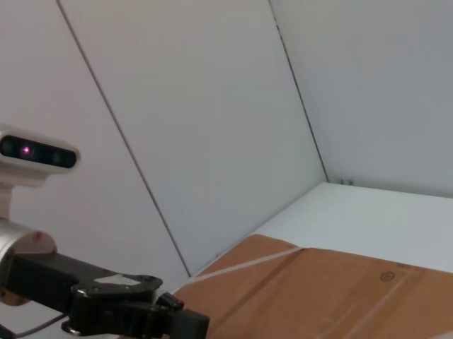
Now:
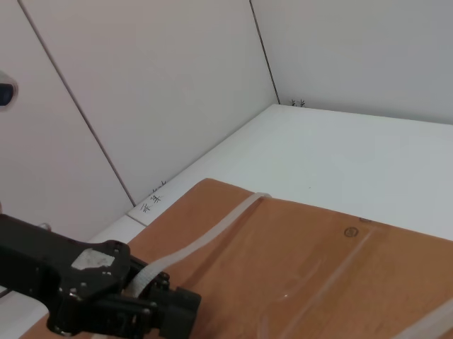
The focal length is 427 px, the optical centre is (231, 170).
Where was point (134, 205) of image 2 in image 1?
[190, 275]
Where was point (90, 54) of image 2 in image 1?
[160, 138]
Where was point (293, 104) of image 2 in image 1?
[341, 182]
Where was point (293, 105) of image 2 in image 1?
[341, 183]
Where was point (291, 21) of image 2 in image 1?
[338, 108]
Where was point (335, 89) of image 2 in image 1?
[382, 169]
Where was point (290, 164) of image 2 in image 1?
[339, 240]
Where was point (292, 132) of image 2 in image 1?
[341, 209]
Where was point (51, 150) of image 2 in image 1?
[121, 221]
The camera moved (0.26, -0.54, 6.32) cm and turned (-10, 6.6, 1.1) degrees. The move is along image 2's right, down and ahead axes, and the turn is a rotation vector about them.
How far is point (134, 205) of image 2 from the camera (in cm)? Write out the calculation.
Same point in image 1: (190, 275)
Lens distortion: small
With the camera's turn undone = (190, 275) rotated by (10, -6.6, -1.1) degrees = (143, 201)
Parallax in x = 143 - 134 = 9 px, too small to triangulate
Estimated depth: about 88.1 cm
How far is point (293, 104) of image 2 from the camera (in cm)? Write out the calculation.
Same point in image 1: (341, 182)
Lens distortion: small
With the camera's turn undone = (341, 182) rotated by (10, -6.6, -1.1) degrees = (290, 106)
Parallax in x = 290 - 293 = -3 px, too small to triangulate
Estimated depth: about 100.0 cm
